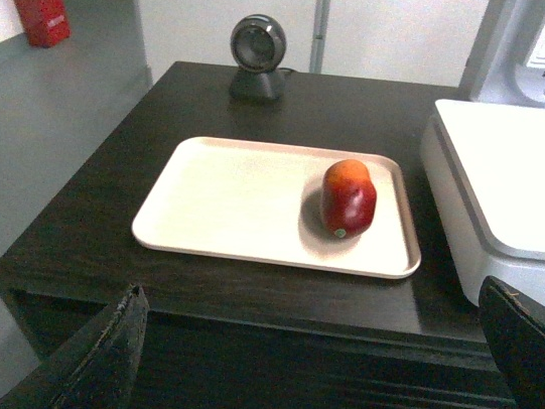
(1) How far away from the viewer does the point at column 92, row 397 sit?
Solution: about 7.5 centimeters
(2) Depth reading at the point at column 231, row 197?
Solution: about 48.5 centimeters
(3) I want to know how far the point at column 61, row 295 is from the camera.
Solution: about 38.4 centimeters
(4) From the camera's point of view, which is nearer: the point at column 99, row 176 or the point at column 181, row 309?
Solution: the point at column 181, row 309
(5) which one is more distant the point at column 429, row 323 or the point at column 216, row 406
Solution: the point at column 216, row 406
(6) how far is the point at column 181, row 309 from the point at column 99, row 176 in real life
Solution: about 23.2 centimeters
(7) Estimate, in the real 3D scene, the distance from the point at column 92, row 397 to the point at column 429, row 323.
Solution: about 33.9 centimeters
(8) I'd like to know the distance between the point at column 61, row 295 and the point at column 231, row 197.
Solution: about 20.7 centimeters
